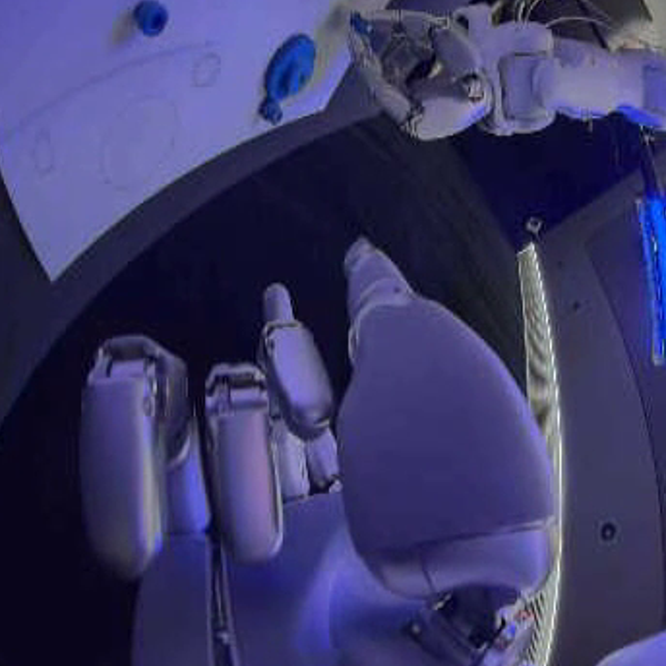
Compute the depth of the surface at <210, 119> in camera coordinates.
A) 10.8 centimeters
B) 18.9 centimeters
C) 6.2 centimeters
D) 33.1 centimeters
B)
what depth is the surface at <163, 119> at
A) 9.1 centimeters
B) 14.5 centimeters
B)
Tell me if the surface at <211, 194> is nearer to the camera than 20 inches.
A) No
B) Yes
B)
